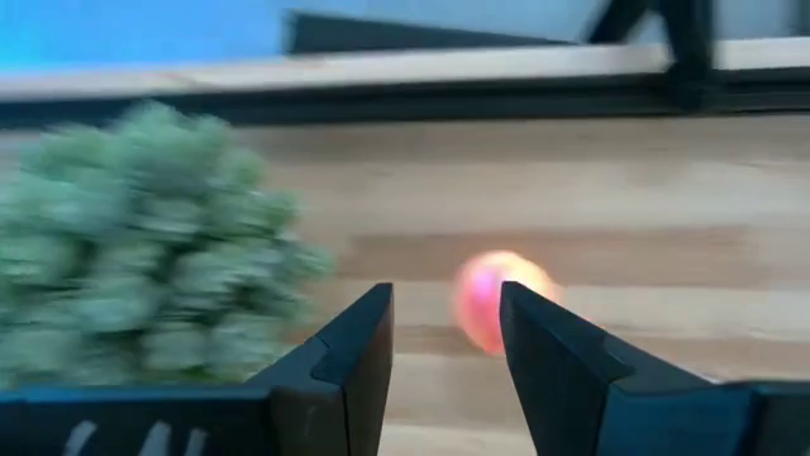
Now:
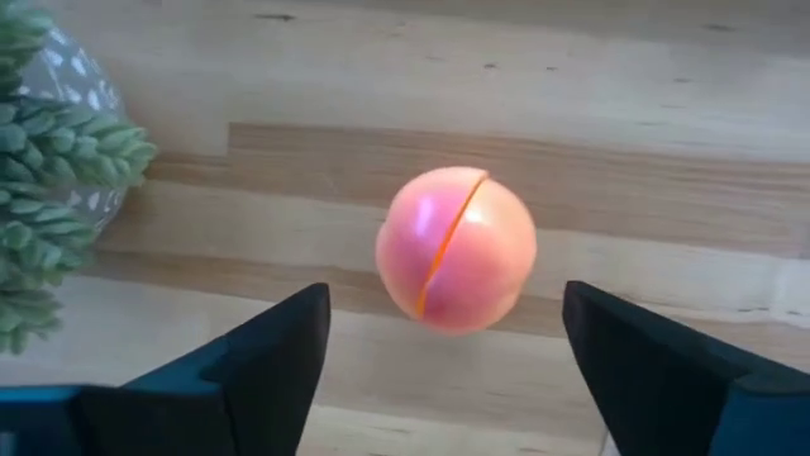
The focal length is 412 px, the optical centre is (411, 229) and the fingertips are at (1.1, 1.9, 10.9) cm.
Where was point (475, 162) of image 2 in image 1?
[509, 246]
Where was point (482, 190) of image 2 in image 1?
[515, 263]
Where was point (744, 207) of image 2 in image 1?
[699, 257]
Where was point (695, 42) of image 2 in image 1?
[641, 158]
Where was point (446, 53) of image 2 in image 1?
[488, 182]
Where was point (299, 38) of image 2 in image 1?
[398, 185]
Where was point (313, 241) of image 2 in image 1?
[408, 308]
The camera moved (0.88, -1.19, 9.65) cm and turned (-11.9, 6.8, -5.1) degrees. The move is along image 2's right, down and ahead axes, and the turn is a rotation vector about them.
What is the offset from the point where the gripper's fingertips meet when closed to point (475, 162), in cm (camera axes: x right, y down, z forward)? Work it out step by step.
Match in image 1: (509, 246)
Lens distortion: small, but the parallax is too slight for a reliable depth
Depth ~ 15.9 cm
Right of the camera = (x - centre x) * depth / focal length = (475 - 411) * 15.9 / 412 = 2.5 cm
Down from the camera = (y - centre y) * depth / focal length = (162 - 229) * 15.9 / 412 = -2.6 cm
From the fingertips = (right, down, depth) - fingertips = (2.5, -2.6, 15.9) - (1.1, 1.9, 10.9) = (1.4, -4.5, 5.0) cm
Between the fingers? no
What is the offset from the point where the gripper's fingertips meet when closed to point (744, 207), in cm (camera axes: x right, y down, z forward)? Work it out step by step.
Match in image 1: (699, 257)
Lens distortion: small
Corrected for the turn = (699, 257) rotated by (11.9, -6.8, 5.1) degrees = (632, 194)
Parallax in x = 632 - 744 = -112 px
Pixels from centre = 632 - 411 = 221 px
Depth = (focal length * move right - pixels from centre * move ahead) / parallax = (412 * 0.88 - 221 * 9.65) / (-112) = (362.56 - 2132.65) / (-112) = -1770.09 / (-112) = 15.8 cm
Right of the camera ~ 13.0 cm
Down from the camera ~ -0.9 cm
From the fingertips = (right, down, depth) - fingertips = (13.0, -0.9, 15.8) - (1.1, 1.9, 10.9) = (11.9, -2.8, 4.9) cm
Between the fingers? no
